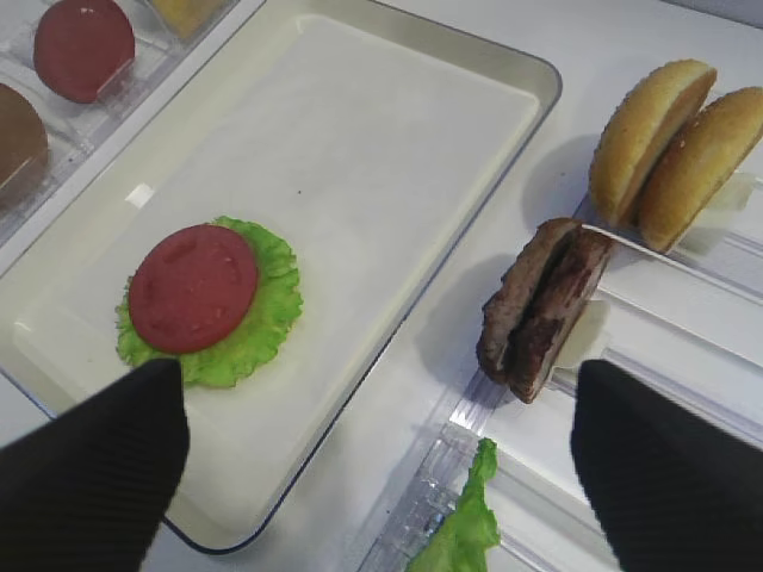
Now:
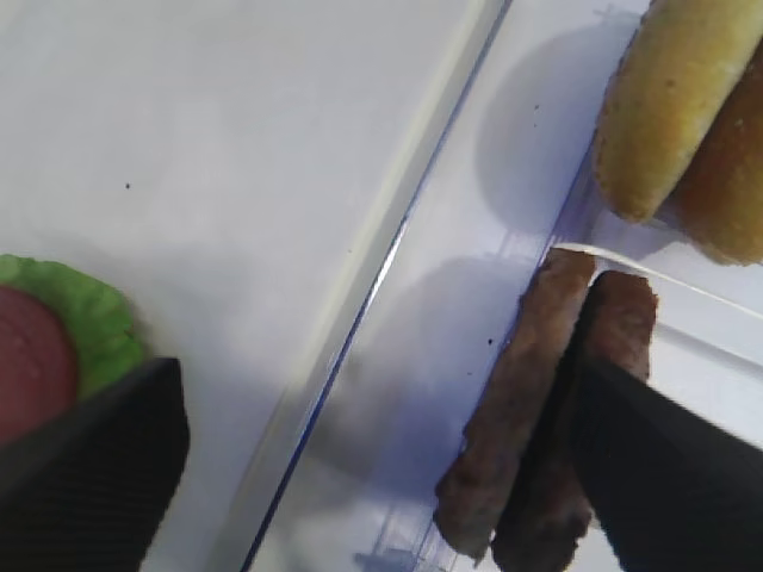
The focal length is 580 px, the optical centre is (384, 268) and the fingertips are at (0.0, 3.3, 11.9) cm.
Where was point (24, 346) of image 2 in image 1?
[231, 262]
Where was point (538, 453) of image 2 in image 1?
[539, 288]
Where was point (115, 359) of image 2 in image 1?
[282, 279]
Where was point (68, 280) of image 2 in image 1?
[260, 234]
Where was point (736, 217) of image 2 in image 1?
[660, 206]
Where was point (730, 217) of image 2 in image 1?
[657, 207]
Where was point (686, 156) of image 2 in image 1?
[632, 168]
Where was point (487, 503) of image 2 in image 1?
[510, 309]
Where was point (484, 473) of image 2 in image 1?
[510, 294]
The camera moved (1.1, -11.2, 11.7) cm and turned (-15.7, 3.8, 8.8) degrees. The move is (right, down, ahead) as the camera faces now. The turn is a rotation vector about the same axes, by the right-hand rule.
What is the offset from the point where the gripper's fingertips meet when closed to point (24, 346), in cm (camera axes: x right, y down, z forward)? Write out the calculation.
In image 1: (231, 262)
Lens distortion: small
Without the rotation = (231, 262) rotated by (15.7, -3.8, -8.8) degrees = (171, 126)
Shift in y = 126 - 346 = -220 px
Pixels from centre = 126 - 268 = -142 px
Depth = (focal length * move down - pixels from centre * move ahead) / shift = (580 * (-11.2) - (-142) * 11.7) / (-220) = (-6496 - (-1661.4)) / (-220) = -4834.6 / (-220) = 22.0 cm
Right of the camera ≈ -13.5 cm
Down from the camera ≈ 2.9 cm
From the fingertips = (right, down, depth) - fingertips = (-13.5, 2.9, 22.0) - (0.0, 3.3, 11.9) = (-13.5, -0.4, 10.1) cm
Is that point where the fingertips would close? no
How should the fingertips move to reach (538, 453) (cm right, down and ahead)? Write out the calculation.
In image 1: (539, 288)
Lens distortion: small
Without the rotation = (539, 288) rotated by (15.7, -3.8, -8.8) degrees = (492, 106)
Shift in y = 106 - 453 = -347 px
Pixels from centre = 106 - 268 = -162 px
Depth = (focal length * move down - pixels from centre * move ahead) / shift = (580 * (-11.2) - (-162) * 11.7) / (-347) = (-6496 - (-1895.4)) / (-347) = -4600.6 / (-347) = 13.3 cm
Right of the camera = (x - centre x) * depth / focal length = (538 - 384) * 13.3 / 580 = 3.5 cm
Down from the camera = (y - centre y) * depth / focal length = (453 - 268) * 13.3 / 580 = 4.2 cm
From the fingertips = (right, down, depth) - fingertips = (3.5, 4.2, 13.3) - (0.0, 3.3, 11.9) = (3.5, 0.9, 1.4) cm
Is that point where the fingertips would close? maybe
